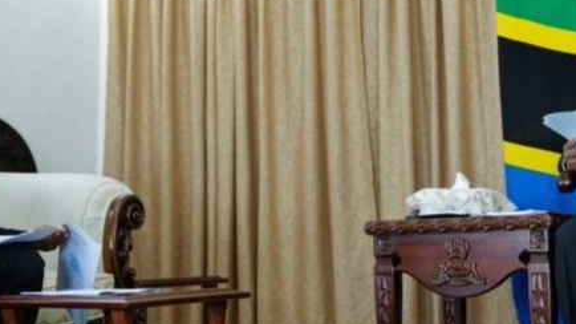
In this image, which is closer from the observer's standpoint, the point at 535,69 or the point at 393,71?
the point at 535,69

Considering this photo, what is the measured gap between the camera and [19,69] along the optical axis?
5.23 metres

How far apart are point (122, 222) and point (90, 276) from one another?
0.50 metres

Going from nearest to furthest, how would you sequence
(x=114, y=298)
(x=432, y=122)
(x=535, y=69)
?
1. (x=114, y=298)
2. (x=535, y=69)
3. (x=432, y=122)

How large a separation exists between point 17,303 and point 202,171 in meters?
2.69

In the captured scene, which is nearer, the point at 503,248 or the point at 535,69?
the point at 503,248

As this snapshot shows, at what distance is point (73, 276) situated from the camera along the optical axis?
2.95 metres

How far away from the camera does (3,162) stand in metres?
5.01

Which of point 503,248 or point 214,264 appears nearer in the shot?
point 503,248

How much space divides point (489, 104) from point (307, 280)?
44.1 inches

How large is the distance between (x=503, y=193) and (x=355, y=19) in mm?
1032

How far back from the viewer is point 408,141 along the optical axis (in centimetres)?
456

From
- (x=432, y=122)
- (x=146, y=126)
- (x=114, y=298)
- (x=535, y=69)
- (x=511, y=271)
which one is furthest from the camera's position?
(x=146, y=126)

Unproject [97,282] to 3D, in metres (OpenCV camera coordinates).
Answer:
(-0.61, 0.38, 3.59)

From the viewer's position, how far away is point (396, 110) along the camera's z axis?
464 cm

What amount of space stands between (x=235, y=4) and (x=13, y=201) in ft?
5.49

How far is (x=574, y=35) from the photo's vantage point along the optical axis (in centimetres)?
381

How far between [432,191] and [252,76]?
1.92m

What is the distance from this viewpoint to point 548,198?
379cm

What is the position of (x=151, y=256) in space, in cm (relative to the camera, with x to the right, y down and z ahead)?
(-64, 45, 528)

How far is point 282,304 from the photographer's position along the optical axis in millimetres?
4902

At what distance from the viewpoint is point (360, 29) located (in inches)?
189

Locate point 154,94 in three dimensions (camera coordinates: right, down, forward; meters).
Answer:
(-0.64, -0.32, 5.38)
